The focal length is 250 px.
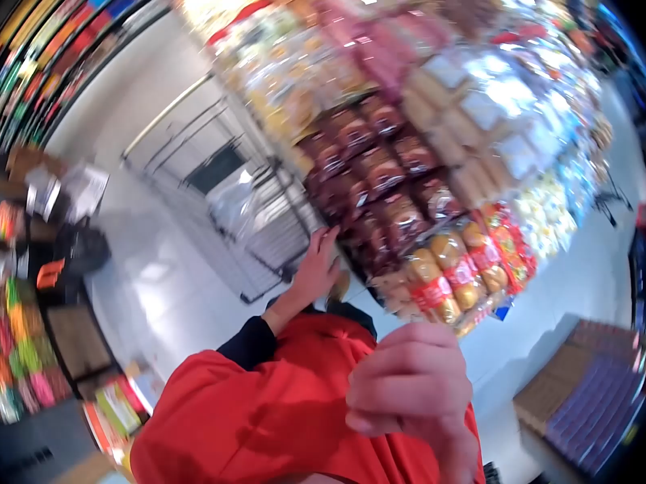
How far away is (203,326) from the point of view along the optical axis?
175.1cm

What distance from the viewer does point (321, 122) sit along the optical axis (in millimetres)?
487

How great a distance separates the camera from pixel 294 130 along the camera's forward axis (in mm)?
532

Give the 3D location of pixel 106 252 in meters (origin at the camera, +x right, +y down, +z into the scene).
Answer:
(-2.084, 0.103, 1.725)

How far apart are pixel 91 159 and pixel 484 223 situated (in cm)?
303.8

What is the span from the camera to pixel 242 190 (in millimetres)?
1096

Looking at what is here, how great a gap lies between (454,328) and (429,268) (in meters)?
0.16

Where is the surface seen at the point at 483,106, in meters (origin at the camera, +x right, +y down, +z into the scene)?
(0.281, -0.229, 0.312)

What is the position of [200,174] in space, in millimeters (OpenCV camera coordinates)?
(-539, -302, 976)

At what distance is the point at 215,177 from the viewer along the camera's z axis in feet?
3.45

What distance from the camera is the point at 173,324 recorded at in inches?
69.12

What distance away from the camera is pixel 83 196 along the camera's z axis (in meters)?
1.64

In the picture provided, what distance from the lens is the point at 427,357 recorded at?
0.400 feet

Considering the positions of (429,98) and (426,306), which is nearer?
(429,98)

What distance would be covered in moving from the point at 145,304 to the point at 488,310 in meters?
2.35

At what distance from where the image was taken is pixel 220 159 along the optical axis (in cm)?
98.6

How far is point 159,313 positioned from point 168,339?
24.4cm

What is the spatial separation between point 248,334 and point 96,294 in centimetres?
245.7

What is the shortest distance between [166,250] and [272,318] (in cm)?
171.6
